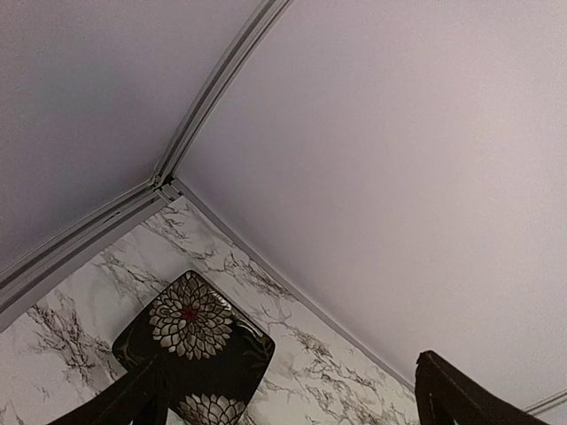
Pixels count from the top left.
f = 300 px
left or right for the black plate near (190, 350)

left

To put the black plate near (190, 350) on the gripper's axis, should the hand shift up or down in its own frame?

down

